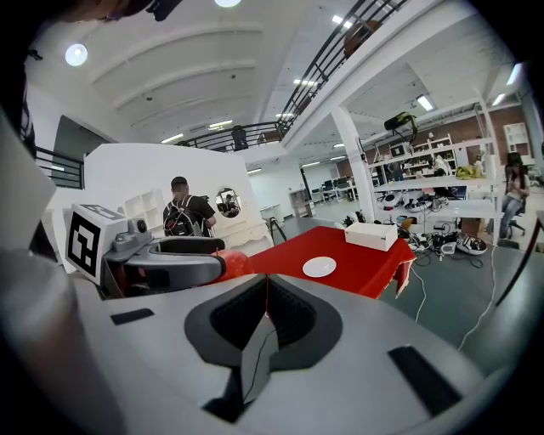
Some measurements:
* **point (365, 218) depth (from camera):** 2.13m.
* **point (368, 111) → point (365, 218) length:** 2.97m.
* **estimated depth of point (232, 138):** 4.10m.
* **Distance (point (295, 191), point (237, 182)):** 3.38m.
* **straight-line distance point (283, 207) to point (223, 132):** 3.61m.
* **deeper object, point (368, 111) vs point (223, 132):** Point (223, 132).
